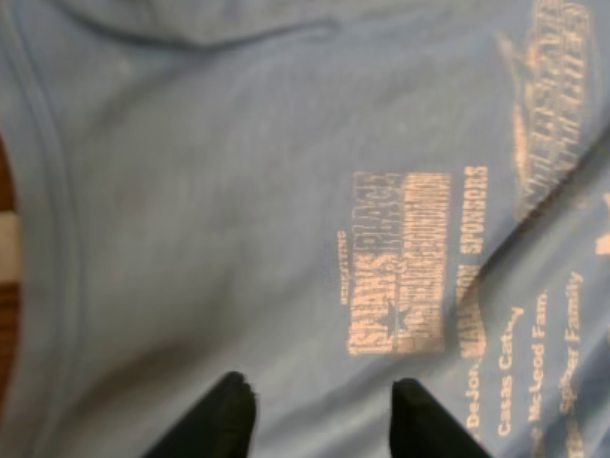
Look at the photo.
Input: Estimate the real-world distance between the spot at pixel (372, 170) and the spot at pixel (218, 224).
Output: 77 millimetres
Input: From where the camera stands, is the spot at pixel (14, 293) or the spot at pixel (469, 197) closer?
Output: The spot at pixel (14, 293)
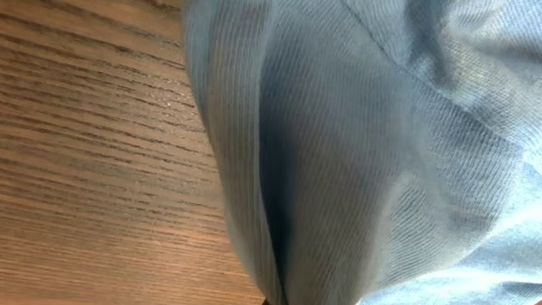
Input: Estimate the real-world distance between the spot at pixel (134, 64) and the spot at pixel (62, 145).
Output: 36 millimetres
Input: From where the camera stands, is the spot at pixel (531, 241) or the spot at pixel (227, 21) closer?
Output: The spot at pixel (227, 21)
